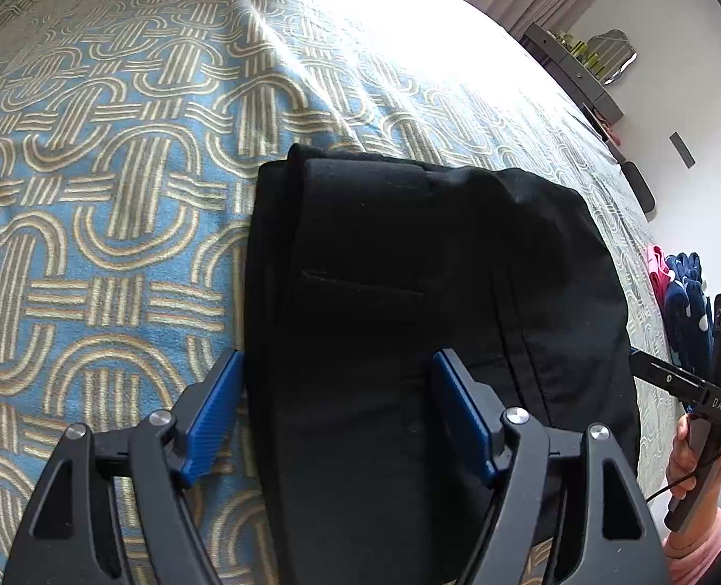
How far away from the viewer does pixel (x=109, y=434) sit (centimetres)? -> 6.2
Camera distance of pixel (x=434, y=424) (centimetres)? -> 12.2
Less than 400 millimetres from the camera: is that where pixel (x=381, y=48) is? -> yes
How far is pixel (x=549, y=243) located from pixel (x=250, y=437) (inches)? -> 7.9
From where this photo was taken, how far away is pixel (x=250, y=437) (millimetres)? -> 110
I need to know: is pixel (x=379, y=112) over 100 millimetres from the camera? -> yes
